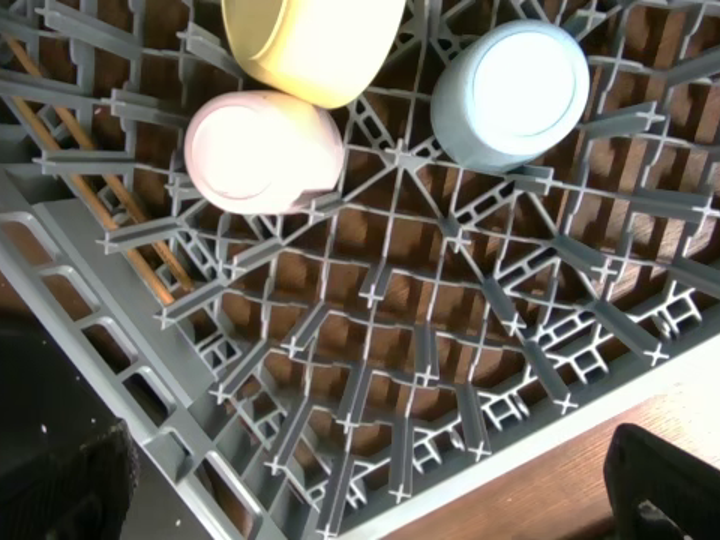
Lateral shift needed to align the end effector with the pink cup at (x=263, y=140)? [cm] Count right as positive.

-4.8

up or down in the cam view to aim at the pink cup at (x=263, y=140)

up

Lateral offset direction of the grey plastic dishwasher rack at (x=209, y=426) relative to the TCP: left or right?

left

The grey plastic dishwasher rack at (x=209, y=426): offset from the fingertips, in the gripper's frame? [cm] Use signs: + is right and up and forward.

(-10.6, -16.4, 18.4)

